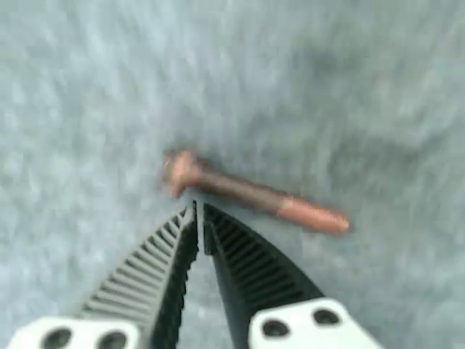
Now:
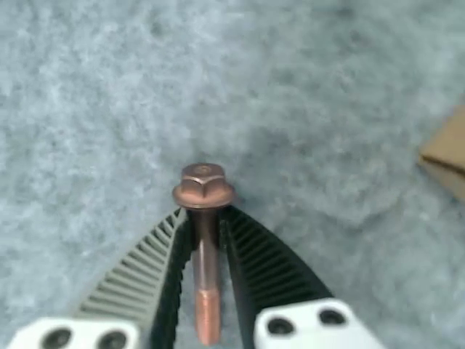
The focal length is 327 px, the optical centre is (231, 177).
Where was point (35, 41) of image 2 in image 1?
out of view
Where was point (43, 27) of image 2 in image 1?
out of view
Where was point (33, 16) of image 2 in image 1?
out of view
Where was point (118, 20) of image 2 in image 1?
out of view
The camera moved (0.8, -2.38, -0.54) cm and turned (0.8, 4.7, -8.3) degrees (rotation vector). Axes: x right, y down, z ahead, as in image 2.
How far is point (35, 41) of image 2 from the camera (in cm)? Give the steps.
Same point in image 1: out of view, so can't triangulate
Estimated depth ~ 10.4 cm
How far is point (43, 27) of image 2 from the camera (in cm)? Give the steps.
Same point in image 1: out of view, so can't triangulate
Estimated depth ~ 10.3 cm
